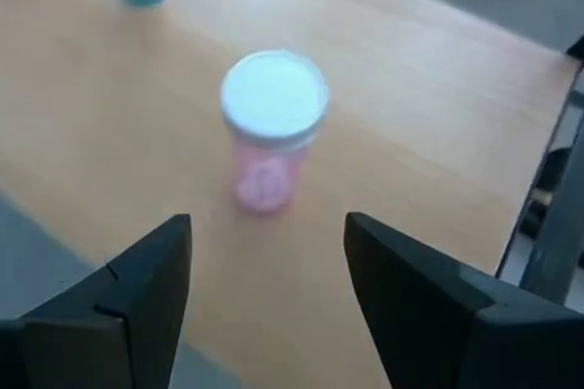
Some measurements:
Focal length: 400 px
Input: my fingertips and the small pink bottle located at (273, 93), less than 0.9 in apart? Return a boolean.
Output: False
